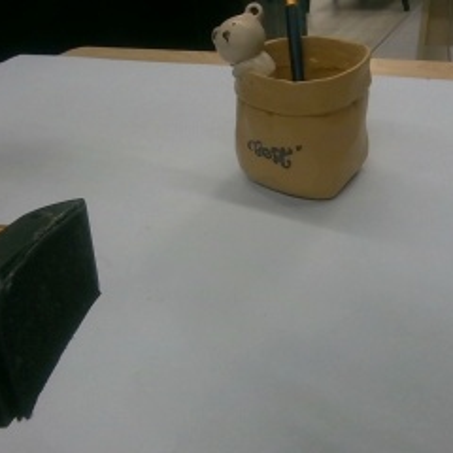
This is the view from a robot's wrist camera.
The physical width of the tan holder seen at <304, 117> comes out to 8 centimeters.
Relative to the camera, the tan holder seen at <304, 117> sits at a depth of 22 centimeters.
